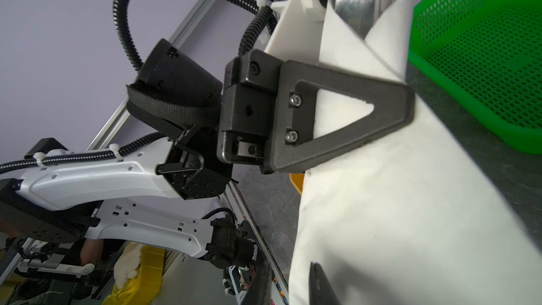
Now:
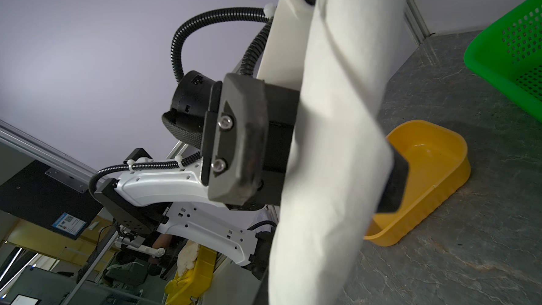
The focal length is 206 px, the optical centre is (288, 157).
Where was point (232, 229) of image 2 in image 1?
[184, 221]
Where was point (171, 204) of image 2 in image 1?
[101, 203]
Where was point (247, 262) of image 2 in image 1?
[204, 251]
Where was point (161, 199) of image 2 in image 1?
[92, 198]
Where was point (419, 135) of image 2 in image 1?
hidden
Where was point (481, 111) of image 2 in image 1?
hidden
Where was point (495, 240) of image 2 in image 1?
hidden
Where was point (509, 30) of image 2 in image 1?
[420, 17]
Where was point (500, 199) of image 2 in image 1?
hidden
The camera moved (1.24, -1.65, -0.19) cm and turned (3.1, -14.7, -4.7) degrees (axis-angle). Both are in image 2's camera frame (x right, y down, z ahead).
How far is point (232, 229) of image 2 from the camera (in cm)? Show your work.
Match in image 1: (184, 221)
Lens distortion: small
Corrected for the turn = (184, 221) rotated by (-3.1, 14.7, 4.7) degrees = (238, 221)
Shift in y = 221 - 229 = -8 px, too small to triangulate
Estimated depth ≈ 45.3 cm
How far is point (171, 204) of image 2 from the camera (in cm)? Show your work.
Match in image 1: (101, 203)
Lens distortion: small
Corrected for the turn = (101, 203) rotated by (-3.1, 14.7, 4.7) degrees = (176, 195)
Shift in y = 195 - 204 = -9 px, too small to triangulate
Estimated depth ≈ 39.3 cm
